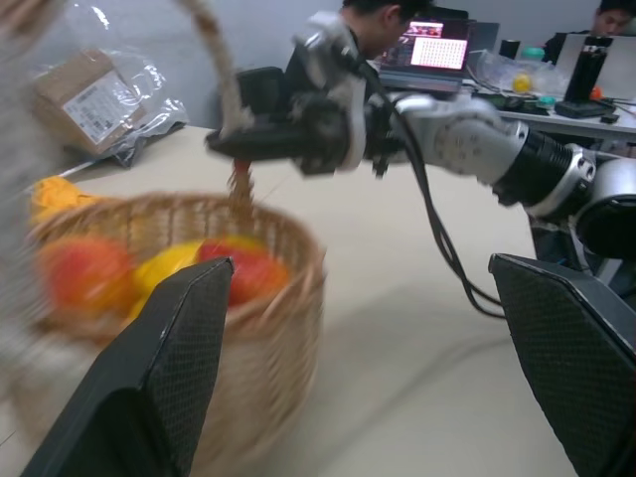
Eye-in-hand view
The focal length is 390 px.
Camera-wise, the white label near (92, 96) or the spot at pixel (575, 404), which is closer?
The spot at pixel (575, 404) is nearer.
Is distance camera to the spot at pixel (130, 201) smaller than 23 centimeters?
No
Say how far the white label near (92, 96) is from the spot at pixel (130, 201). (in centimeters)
approx 49 centimeters
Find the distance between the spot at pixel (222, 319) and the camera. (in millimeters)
I'd say 92 millimeters.
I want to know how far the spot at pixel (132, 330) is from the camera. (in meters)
It's about 0.07 meters away.
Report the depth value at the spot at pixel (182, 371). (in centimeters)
The camera is 7 centimeters from the spot at pixel (182, 371).
